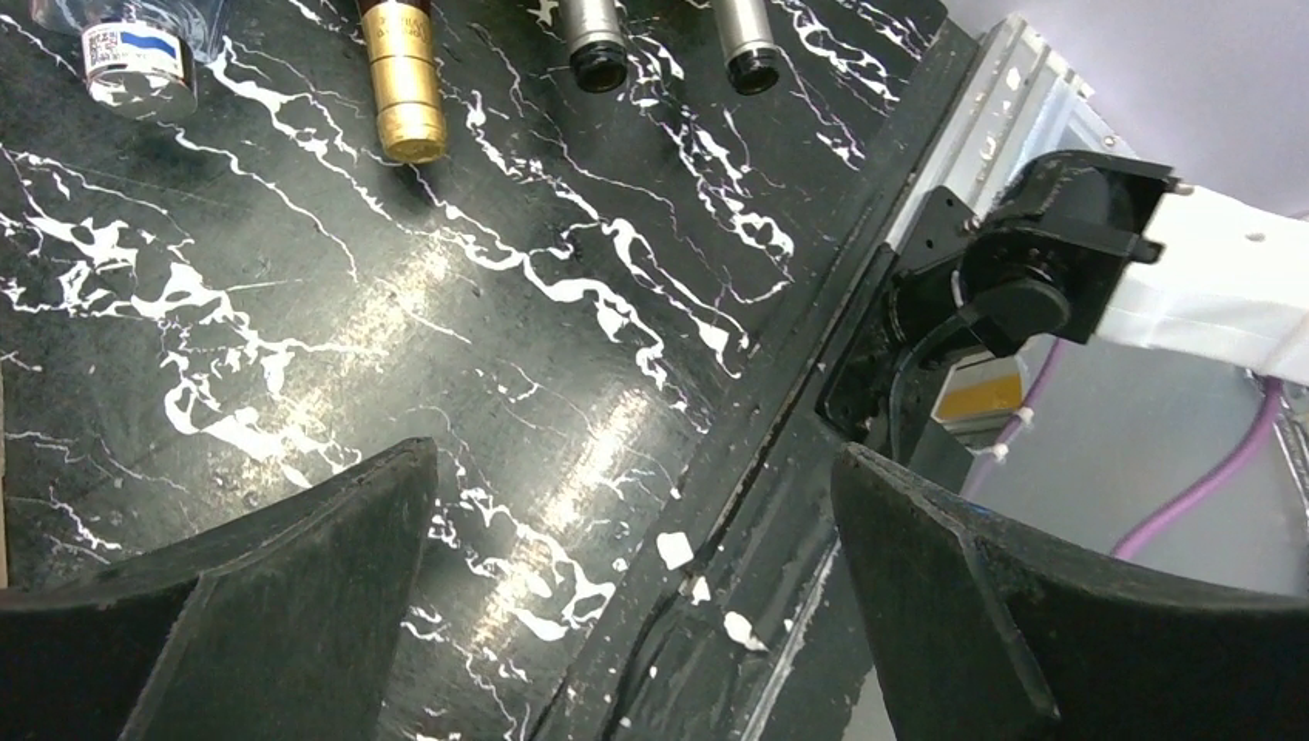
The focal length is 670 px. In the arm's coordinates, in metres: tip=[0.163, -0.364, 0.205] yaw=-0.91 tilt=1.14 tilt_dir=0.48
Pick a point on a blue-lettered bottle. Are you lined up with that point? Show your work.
Blue-lettered bottle: at (147, 37)
Spot straight below the gripper: (489, 496)
Offset right in the image ≈ -0.144 m
Offset up in the image ≈ 0.157 m
Image right, in the arm's axes = (cos(yaw), sin(yaw)) = (cos(-0.91), sin(-0.91)) = (0.614, -0.790)
Image up, in the arm's axes = (-sin(yaw), cos(yaw)) = (0.790, 0.614)
Move = offset right × image right + offset up × image up = -0.144 × (0.614, -0.790) + 0.157 × (0.790, 0.614) = (0.036, 0.210) m
Goal = tip + move = (0.163, -0.364) + (0.036, 0.210) = (0.199, -0.154) m
Length of the move = √(0.036² + 0.210²) = 0.213 m
Lined up (within 0.02 m)? 0.213 ≥ 0.02, so no
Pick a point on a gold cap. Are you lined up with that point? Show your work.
Gold cap: at (402, 62)
Spot straight below the gripper: (489, 496)
Offset right in the image ≈ -0.058 m
Offset up in the image ≈ 0.182 m
Image right, in the arm's axes = (cos(yaw), sin(yaw)) = (cos(-0.91), sin(-0.91)) = (0.614, -0.790)
Image up, in the arm's axes = (-sin(yaw), cos(yaw)) = (0.790, 0.614)
Move = offset right × image right + offset up × image up = -0.058 × (0.614, -0.790) + 0.182 × (0.790, 0.614) = (0.108, 0.158) m
Goal = tip + move = (0.163, -0.364) + (0.108, 0.158) = (0.271, -0.206) m
Length of the move = √(0.108² + 0.158²) = 0.191 m
Lined up (within 0.02 m)? 0.191 ≥ 0.02, so no
